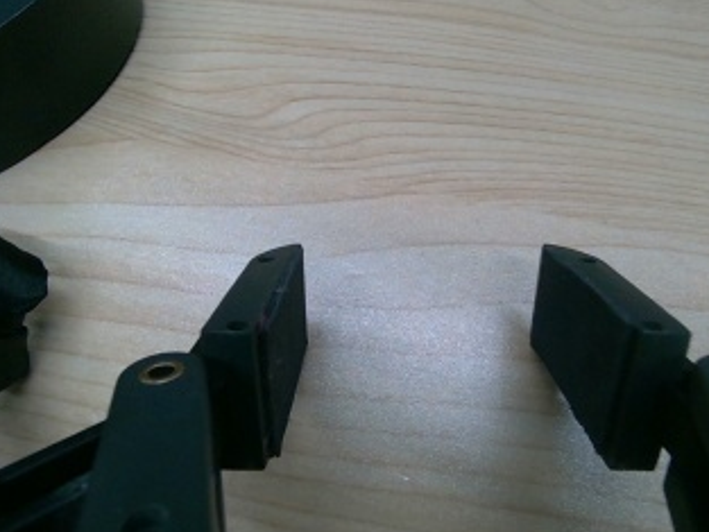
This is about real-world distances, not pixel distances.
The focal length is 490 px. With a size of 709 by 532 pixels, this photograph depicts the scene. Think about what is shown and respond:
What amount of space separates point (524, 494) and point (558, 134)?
96 millimetres

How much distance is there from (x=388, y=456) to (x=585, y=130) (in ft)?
0.343

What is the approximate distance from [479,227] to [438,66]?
0.061m

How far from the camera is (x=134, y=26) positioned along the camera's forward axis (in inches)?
6.27

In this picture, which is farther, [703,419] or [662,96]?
[662,96]

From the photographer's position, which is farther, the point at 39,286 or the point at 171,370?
the point at 39,286

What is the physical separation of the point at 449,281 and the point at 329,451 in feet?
0.151

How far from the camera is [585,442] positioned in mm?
96

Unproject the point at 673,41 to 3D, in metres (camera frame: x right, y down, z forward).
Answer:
(0.104, -0.073, 0.154)

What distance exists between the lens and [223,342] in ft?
0.220

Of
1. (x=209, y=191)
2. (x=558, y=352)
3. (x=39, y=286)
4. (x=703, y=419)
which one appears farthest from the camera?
(x=209, y=191)

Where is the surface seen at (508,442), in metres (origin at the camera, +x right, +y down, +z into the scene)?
(0.031, 0.035, 0.097)

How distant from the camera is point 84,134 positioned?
5.63 inches

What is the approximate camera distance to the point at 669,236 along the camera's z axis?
11.9 cm

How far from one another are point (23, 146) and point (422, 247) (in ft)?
0.362

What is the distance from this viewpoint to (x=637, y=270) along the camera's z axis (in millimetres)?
114

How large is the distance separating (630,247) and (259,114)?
10.7 cm

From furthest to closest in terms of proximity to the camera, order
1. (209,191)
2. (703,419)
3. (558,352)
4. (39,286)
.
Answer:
1. (209,191)
2. (39,286)
3. (558,352)
4. (703,419)

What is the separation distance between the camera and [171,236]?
124mm

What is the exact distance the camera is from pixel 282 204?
128 millimetres

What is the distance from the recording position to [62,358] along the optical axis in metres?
0.110

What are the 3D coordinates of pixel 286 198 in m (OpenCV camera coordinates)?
(-0.017, -0.018, 0.129)

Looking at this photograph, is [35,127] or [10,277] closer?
[10,277]
